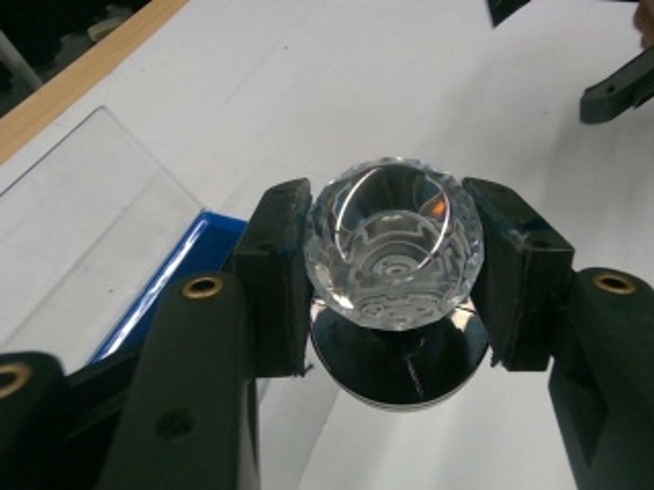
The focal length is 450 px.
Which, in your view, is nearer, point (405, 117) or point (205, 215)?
point (205, 215)

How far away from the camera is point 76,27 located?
2.003 m

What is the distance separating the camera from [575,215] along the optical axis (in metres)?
0.263

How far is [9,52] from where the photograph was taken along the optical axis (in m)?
1.499

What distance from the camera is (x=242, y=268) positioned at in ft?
0.266

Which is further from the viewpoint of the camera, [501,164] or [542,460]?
[501,164]

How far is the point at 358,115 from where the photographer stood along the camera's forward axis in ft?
1.170

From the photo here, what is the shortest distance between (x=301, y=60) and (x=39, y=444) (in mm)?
411

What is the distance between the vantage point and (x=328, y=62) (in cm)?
40.9

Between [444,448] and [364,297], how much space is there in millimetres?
149

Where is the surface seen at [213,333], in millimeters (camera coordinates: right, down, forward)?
(-17, 13, 68)

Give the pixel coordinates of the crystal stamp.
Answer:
(393,246)

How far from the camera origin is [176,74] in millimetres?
437

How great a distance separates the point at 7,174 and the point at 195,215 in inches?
7.30

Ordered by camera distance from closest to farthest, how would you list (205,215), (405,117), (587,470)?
1. (587,470)
2. (205,215)
3. (405,117)

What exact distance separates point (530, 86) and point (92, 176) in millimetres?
316

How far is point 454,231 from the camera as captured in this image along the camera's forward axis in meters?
0.088

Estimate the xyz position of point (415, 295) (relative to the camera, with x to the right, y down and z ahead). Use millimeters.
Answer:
(18, 10, 86)
